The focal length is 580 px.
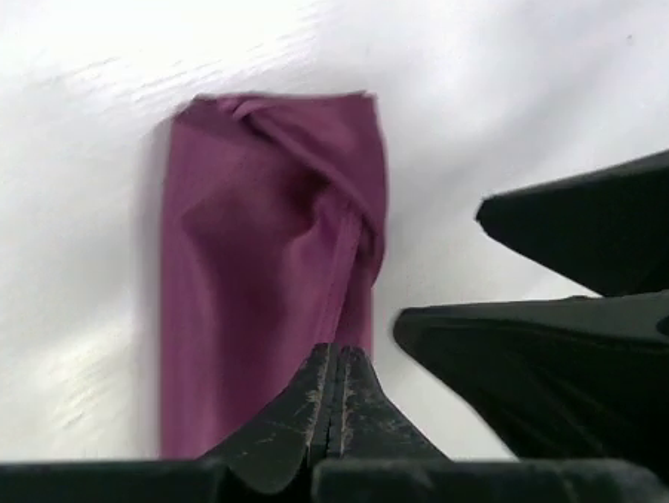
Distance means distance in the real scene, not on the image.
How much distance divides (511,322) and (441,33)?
0.533 ft

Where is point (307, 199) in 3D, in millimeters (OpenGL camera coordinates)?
(-10, 19, -222)

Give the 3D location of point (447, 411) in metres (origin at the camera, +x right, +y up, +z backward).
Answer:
(0.057, -0.080, -0.284)

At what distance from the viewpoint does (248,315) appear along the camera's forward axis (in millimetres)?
215

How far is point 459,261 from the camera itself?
0.274 metres

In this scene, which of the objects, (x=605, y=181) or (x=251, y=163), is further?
(x=251, y=163)

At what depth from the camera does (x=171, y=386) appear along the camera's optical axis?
0.682 feet

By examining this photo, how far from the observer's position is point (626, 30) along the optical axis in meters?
0.307

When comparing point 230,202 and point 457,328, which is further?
point 230,202

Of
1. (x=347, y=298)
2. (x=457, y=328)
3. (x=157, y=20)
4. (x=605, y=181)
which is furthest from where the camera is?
(x=347, y=298)

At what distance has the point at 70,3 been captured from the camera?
18.4 cm

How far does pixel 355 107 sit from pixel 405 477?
20.6cm

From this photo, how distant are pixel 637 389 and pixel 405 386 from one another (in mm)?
161

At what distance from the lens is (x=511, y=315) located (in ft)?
0.429

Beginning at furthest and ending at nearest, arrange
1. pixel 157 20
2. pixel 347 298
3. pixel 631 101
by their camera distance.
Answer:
pixel 631 101
pixel 347 298
pixel 157 20

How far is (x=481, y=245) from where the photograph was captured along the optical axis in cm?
27.9

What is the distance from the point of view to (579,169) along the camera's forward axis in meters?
0.304

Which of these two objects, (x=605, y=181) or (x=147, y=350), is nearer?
(x=605, y=181)

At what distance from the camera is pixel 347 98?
22.6 centimetres

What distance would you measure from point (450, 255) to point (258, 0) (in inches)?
5.31

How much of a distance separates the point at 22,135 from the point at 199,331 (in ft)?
0.269

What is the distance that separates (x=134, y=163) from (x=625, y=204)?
159 millimetres

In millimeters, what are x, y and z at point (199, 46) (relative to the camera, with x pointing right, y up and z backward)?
(-46, 69, -204)
